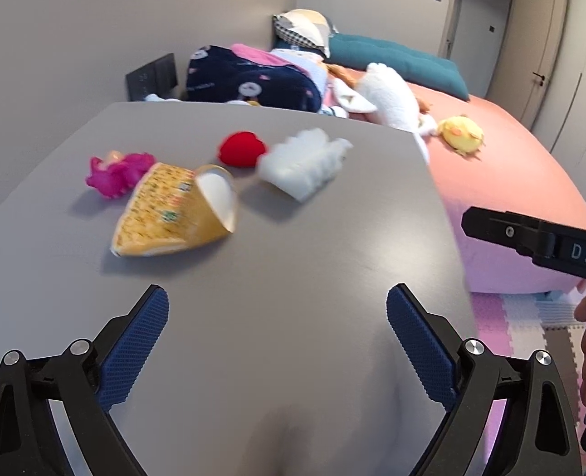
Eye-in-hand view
(1) Checking: how far is the surface at (165,370) from my camera right now?
Solution: Around 13.7 centimeters
(2) How far off is the surface at (271,28) from whoever took this picture?
Solution: Around 134.7 centimeters
(3) What is the range offset of the surface at (390,57) behind the surface at (377,326)?
Solution: Around 134.0 centimeters
(4) Where along the depth axis is the surface at (92,286), counting from the camera?
Solution: Around 16.2 centimeters
(5) What's the camera depth reading for the surface at (401,275)?
Solution: Around 19.9 centimeters
(6) distance camera the surface at (219,261)
Solution: Around 19.2 centimeters
